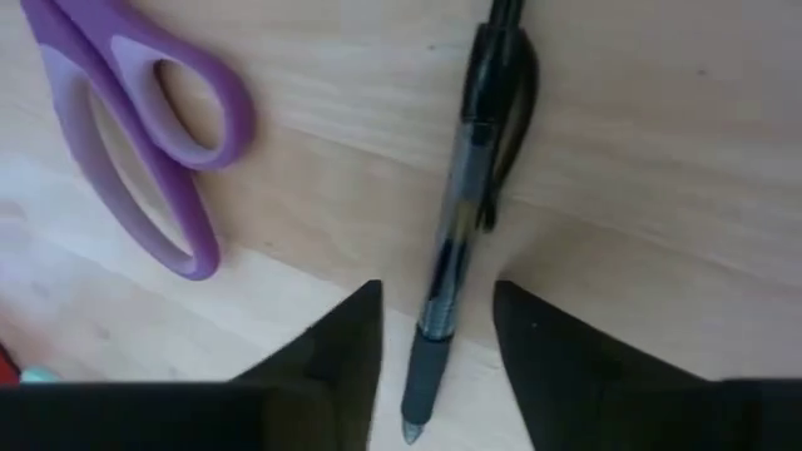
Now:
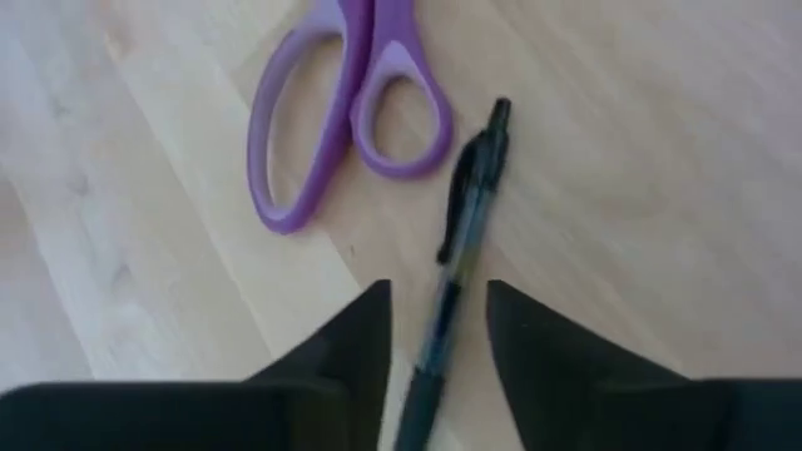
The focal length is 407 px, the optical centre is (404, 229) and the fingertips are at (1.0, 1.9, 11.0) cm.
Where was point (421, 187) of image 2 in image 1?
[263, 146]
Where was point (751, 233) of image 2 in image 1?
out of view
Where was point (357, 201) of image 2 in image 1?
[234, 199]
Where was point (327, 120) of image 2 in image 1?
[143, 160]
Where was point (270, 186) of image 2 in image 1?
[172, 240]
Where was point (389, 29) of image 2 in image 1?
[102, 29]
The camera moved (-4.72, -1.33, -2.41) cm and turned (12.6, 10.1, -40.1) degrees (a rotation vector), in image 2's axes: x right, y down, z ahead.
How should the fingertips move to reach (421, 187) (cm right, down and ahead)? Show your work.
Match in image 1: (263, 146)
Lens distortion: small
Corrected for the turn = (263, 146) rotated by (-12.6, -10.1, 40.1) degrees = (252, 131)
Parallax in x = 252 - 421 = -169 px
Pixels from centre = 252 - 404 = -152 px
Depth = (focal length · move right - pixels from centre · move ahead) / parallax = (407 · (-4.72) - (-152) · (-2.41)) / (-169) = (-1921.04 - 366.32) / (-169) = -2287.36 / (-169) = 13.5 cm
Right of the camera = (x - centre x) · depth / focal length = (421 - 404) · 13.5 / 407 = 0.6 cm
Down from the camera = (y - centre y) · depth / focal length = (187 - 229) · 13.5 / 407 = -1.4 cm
From the fingertips = (right, down, depth) - fingertips = (0.6, -1.4, 13.5) - (1.0, 1.9, 11.0) = (-0.4, -3.3, 2.5) cm
If I closed now, would that point be between the fingertips? no
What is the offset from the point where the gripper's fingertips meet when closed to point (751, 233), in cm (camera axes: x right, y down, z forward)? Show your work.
Match in image 1: out of view, so can't triangulate
Depth ≈ 10.4 cm
Right of the camera = (x - centre x) · depth / focal length = (751 - 404) · 10.4 / 407 = 8.9 cm
Down from the camera = (y - centre y) · depth / focal length = (233 - 229) · 10.4 / 407 = 0.1 cm
From the fingertips = (right, down, depth) - fingertips = (8.9, 0.1, 10.4) - (1.0, 1.9, 11.0) = (7.9, -1.8, -0.6) cm
If I closed now, would that point be between the fingertips? no
